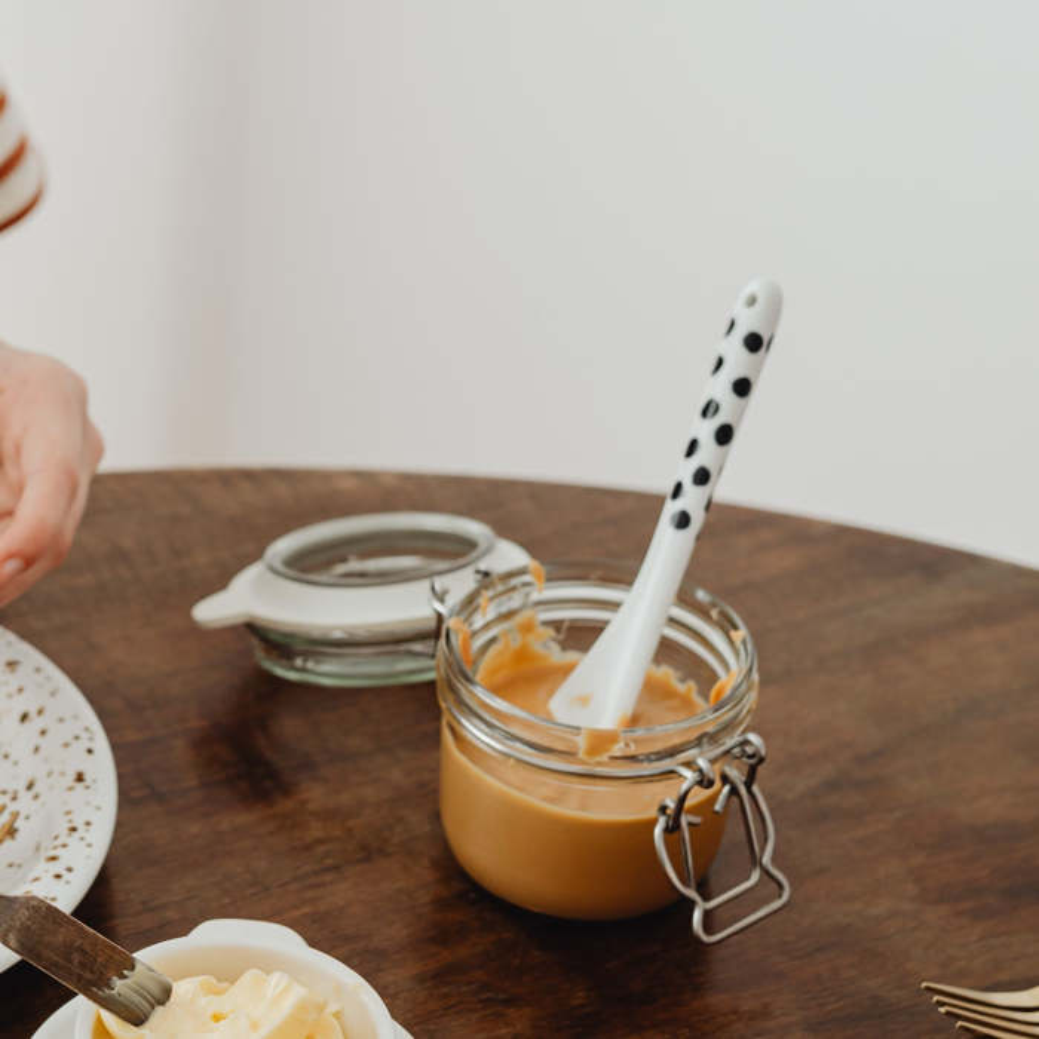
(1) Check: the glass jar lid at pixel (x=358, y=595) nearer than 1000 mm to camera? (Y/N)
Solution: Y.
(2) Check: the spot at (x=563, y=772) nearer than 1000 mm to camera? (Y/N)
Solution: Y.
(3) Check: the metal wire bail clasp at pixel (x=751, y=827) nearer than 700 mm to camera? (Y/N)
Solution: Y.
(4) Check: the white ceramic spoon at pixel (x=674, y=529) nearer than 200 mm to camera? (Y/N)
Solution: N.
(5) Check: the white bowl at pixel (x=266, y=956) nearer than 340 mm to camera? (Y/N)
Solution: N.
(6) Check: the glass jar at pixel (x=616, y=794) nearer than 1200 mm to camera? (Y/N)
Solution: Y.
